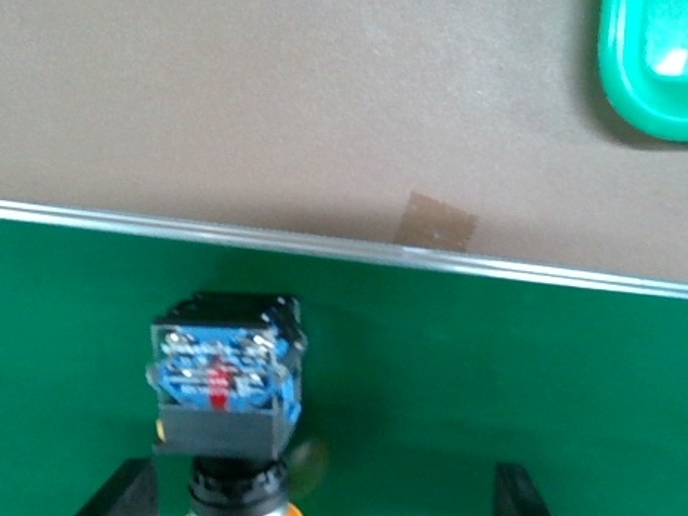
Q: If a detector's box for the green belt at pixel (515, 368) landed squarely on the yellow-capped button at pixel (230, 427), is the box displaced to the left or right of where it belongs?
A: left
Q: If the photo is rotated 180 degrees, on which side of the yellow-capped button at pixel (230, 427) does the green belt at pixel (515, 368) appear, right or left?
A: left
